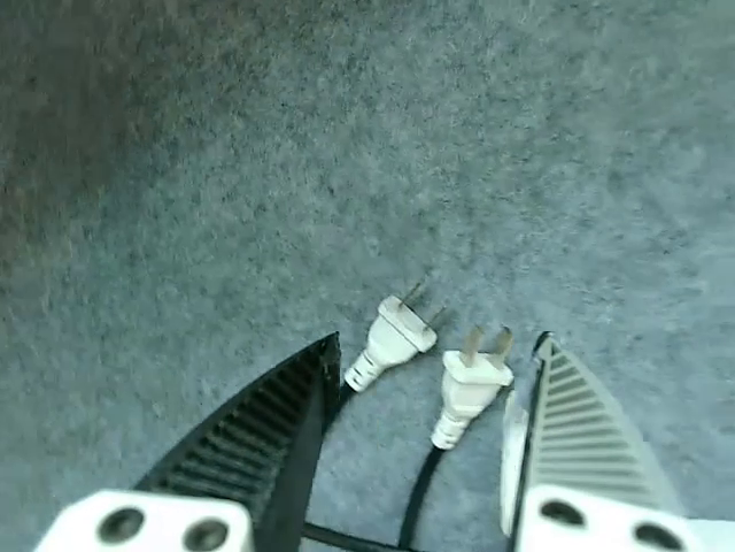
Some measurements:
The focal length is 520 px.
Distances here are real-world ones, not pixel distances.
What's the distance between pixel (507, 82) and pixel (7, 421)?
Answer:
0.297 meters
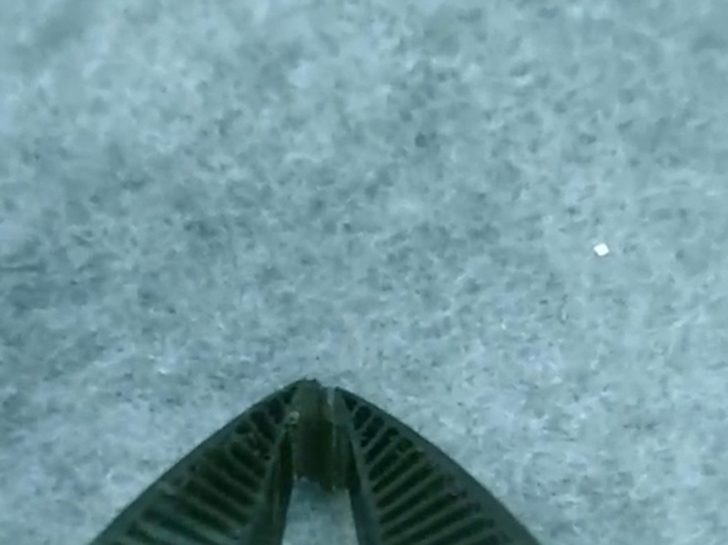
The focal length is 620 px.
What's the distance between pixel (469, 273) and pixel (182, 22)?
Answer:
0.067 meters
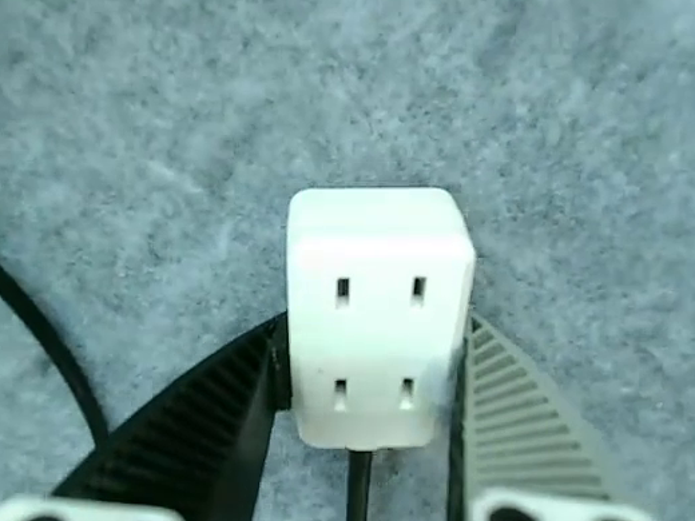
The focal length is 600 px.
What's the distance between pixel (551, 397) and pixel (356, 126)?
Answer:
0.058 meters
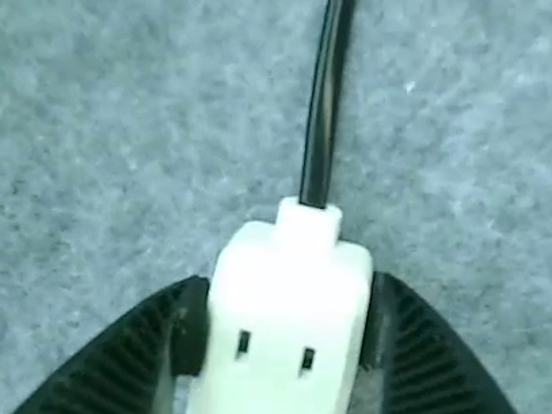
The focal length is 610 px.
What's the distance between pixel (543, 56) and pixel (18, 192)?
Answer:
0.124 meters
